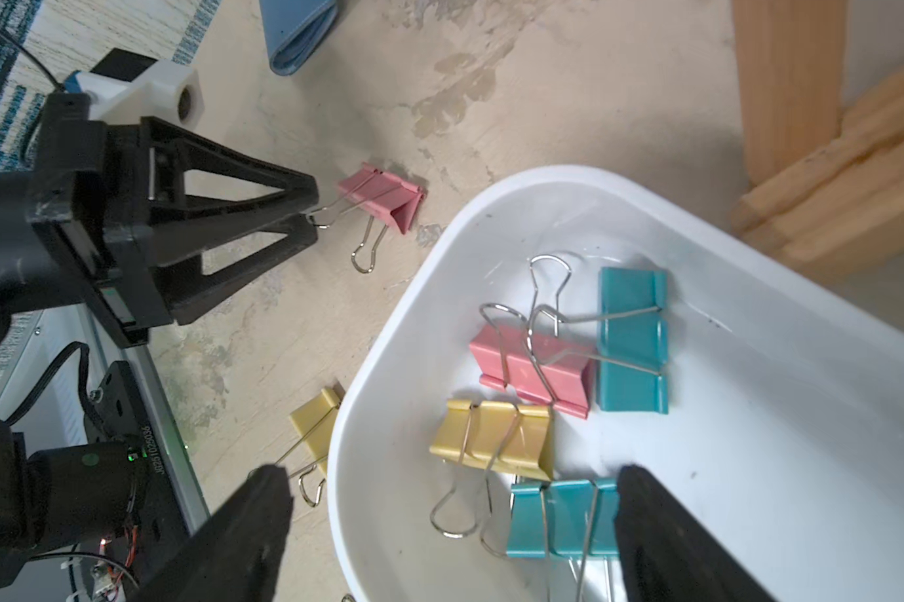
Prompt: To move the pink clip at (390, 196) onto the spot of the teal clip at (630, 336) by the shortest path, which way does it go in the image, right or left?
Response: Right.

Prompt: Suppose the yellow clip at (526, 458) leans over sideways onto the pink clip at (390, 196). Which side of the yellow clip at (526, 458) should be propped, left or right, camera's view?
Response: Left.

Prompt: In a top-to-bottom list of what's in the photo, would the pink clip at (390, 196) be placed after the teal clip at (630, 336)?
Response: No.

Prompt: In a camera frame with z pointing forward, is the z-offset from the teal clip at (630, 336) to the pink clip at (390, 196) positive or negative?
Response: Positive.

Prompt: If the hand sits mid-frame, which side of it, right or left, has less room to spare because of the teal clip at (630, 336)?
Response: Right.

